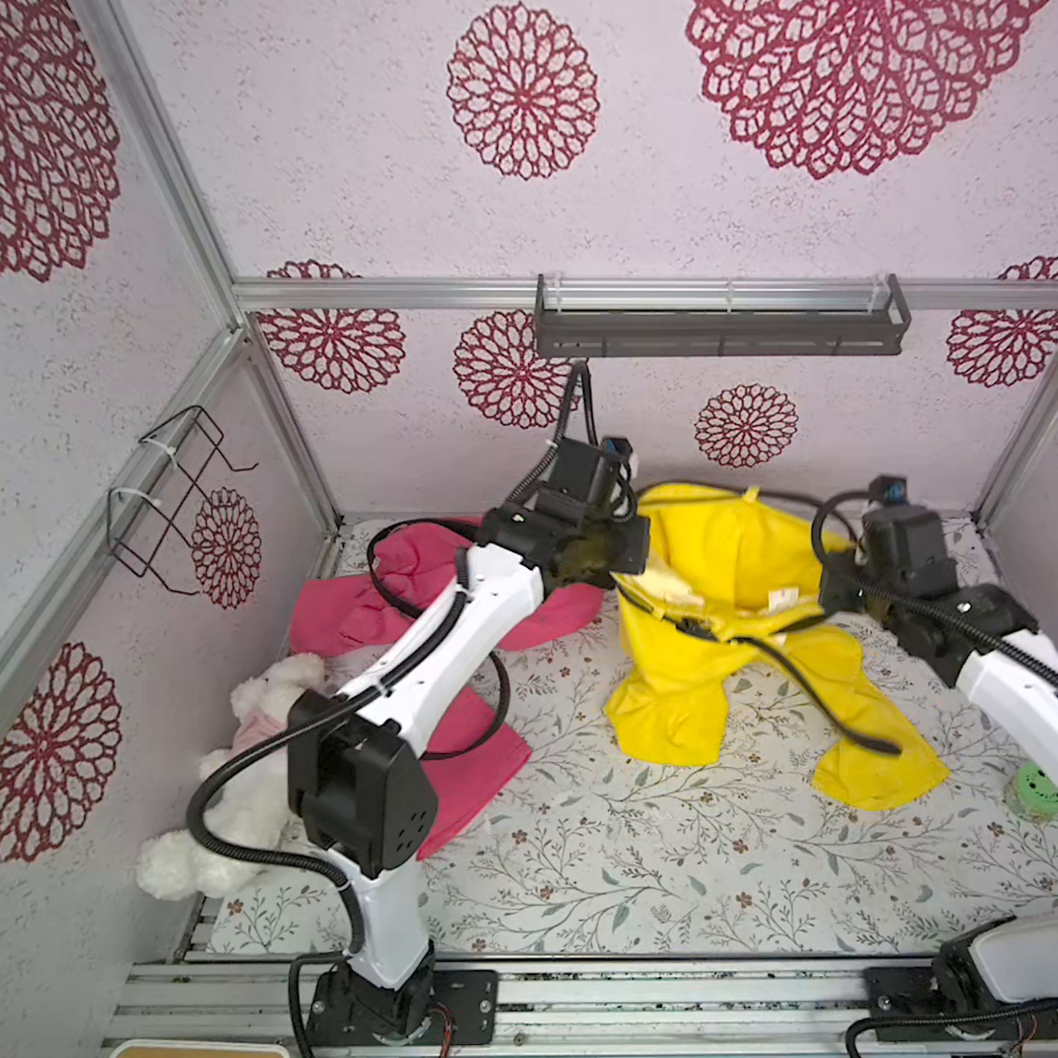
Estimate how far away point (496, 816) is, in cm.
89.4
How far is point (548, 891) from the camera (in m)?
0.836
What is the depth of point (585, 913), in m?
0.819
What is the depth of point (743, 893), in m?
0.834
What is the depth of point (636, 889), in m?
0.837
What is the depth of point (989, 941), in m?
0.645
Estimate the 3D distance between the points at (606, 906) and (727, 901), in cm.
14.5
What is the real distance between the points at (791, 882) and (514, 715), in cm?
42.6
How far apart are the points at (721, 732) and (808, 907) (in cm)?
24.1
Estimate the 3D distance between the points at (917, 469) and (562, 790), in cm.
81.5
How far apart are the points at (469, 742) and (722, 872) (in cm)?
36.5
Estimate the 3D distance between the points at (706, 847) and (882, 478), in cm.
49.6
